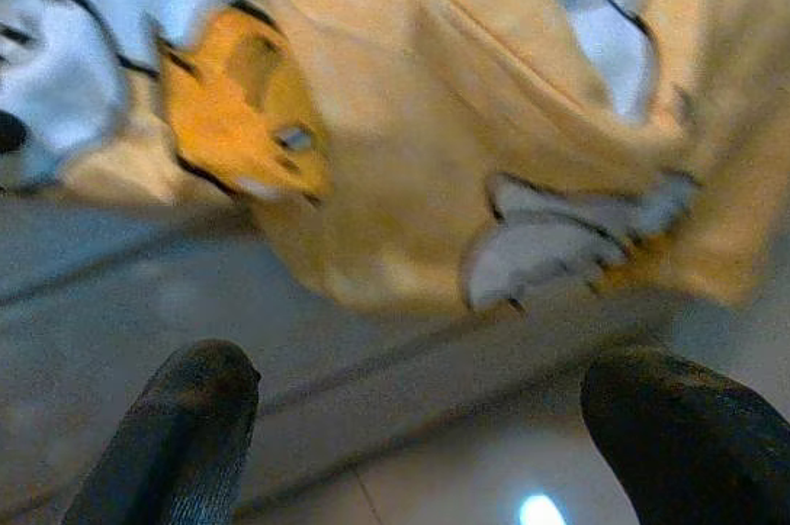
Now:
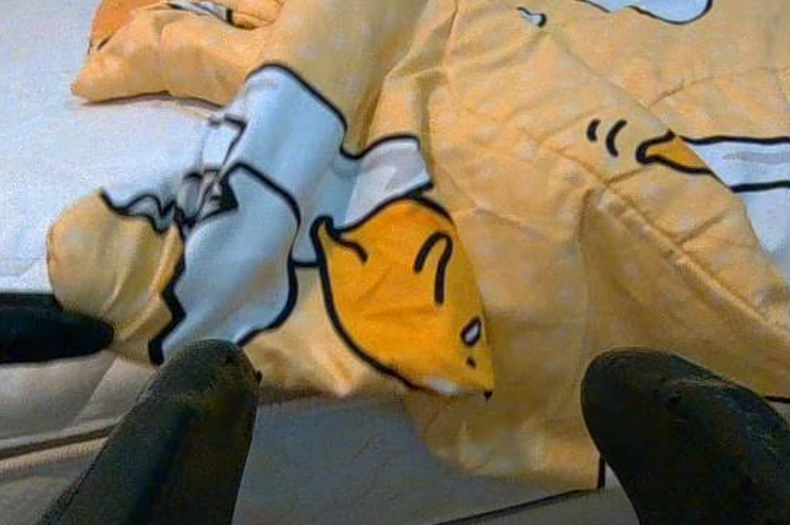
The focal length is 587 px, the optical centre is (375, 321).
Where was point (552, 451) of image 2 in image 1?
[416, 277]
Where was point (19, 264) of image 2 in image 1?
out of view
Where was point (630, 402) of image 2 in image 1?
on the gripper
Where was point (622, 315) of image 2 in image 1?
[464, 129]
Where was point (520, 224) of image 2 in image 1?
[356, 34]
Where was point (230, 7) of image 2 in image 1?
out of view
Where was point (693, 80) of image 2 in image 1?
out of view
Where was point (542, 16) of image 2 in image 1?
out of view
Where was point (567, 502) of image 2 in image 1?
[437, 337]
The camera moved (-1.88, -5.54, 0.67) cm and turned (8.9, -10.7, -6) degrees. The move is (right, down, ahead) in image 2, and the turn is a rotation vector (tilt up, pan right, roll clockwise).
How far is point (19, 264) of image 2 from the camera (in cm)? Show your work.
In image 1: out of view, so can't triangulate
Estimated depth: about 39.6 cm
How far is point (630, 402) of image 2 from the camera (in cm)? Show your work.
In image 1: it moves with the camera, so can't triangulate
Estimated depth: about 8.8 cm
